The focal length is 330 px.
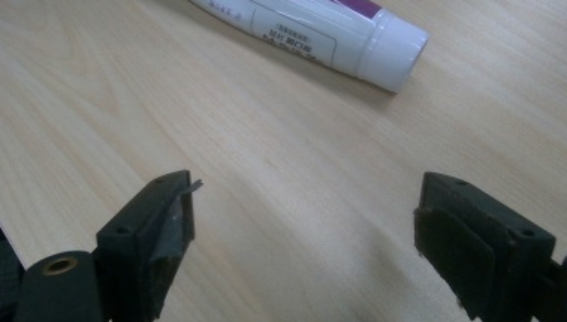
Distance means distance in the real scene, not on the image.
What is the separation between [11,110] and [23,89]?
0.013 metres

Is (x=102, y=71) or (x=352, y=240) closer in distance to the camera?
(x=352, y=240)

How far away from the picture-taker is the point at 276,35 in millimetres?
154

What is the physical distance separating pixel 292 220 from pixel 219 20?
11.7cm

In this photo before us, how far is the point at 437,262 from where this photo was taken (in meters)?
0.089

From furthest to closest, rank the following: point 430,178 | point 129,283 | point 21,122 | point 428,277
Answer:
point 21,122
point 428,277
point 430,178
point 129,283

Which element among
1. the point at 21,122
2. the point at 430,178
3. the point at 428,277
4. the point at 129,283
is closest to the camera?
the point at 129,283

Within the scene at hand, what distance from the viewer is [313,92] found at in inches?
6.09

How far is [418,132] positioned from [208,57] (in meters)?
0.107

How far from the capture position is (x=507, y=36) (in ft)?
0.557

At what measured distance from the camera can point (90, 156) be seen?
140mm

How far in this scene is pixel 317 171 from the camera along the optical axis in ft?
0.449

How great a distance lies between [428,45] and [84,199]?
0.579 ft

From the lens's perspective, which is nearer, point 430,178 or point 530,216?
point 430,178

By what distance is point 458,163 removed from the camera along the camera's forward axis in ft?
0.455

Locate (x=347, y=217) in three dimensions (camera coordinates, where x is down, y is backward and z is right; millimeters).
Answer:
(22, -128, 25)

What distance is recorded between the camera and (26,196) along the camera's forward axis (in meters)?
0.132

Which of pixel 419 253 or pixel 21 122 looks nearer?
pixel 419 253

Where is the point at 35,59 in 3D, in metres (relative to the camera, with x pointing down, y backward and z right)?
(-0.053, -0.164, -0.129)

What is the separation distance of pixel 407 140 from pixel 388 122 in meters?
0.012

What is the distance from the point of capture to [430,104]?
152 mm

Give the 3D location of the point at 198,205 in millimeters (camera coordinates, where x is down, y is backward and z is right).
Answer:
(18, -130, -35)

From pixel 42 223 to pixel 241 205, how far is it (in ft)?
0.265
